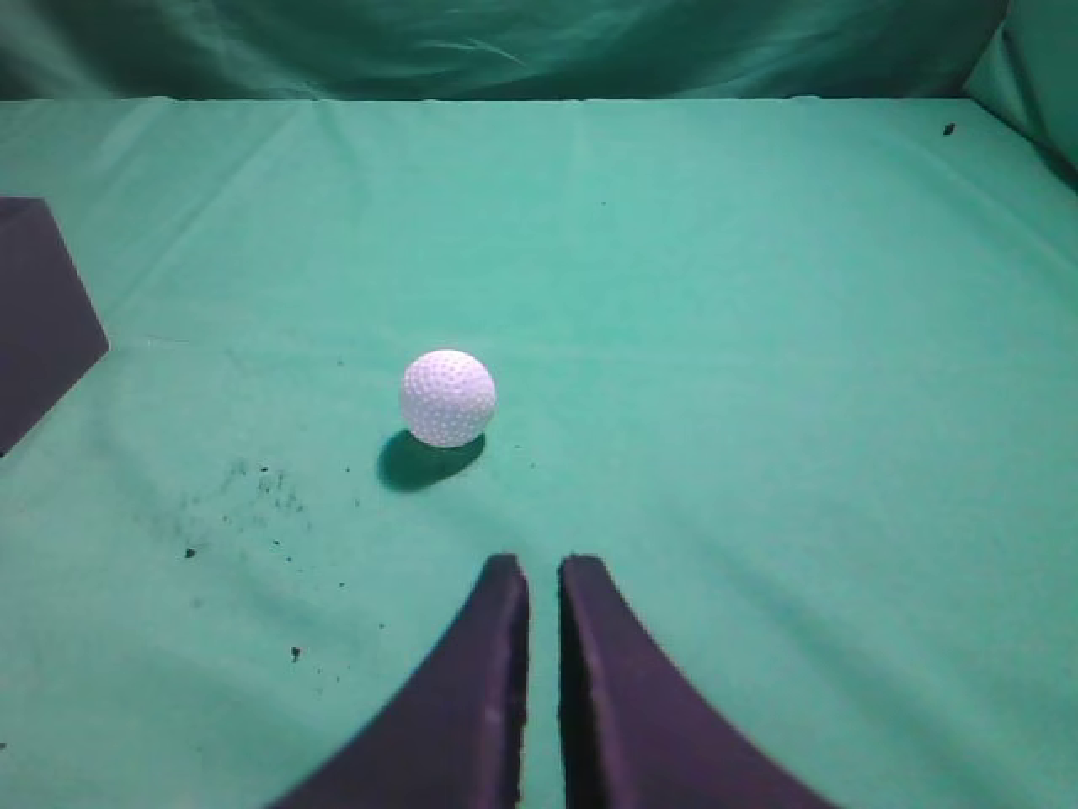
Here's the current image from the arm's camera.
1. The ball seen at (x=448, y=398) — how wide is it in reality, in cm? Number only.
3.8
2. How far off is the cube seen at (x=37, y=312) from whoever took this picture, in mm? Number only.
363
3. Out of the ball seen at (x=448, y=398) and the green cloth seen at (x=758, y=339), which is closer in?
ball
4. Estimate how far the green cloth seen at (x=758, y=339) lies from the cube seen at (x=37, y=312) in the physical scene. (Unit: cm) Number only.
32.4
